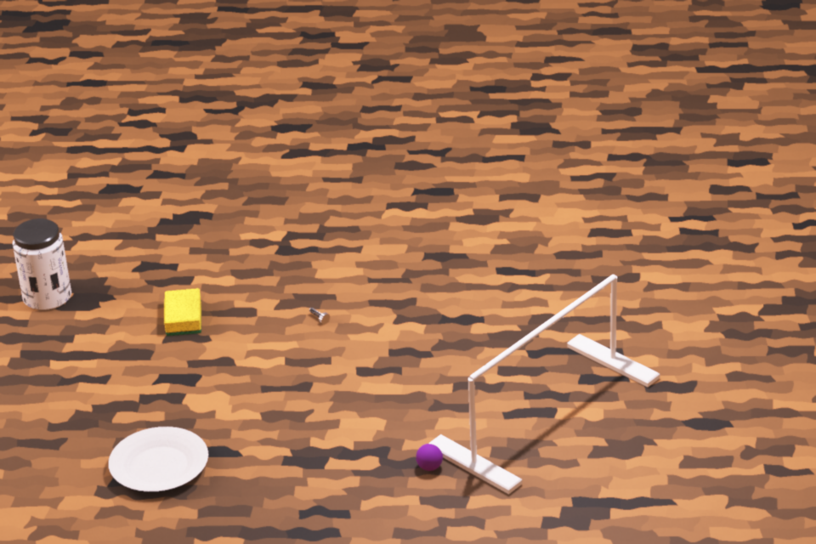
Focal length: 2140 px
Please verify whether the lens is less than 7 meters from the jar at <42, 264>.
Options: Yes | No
Yes
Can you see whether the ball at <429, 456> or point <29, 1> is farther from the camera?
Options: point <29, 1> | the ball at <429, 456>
point <29, 1>
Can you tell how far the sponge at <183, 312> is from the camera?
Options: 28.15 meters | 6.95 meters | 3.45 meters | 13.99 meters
3.45 meters
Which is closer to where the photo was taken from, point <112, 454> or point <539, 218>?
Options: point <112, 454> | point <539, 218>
point <112, 454>
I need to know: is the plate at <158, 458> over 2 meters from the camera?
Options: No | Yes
Yes
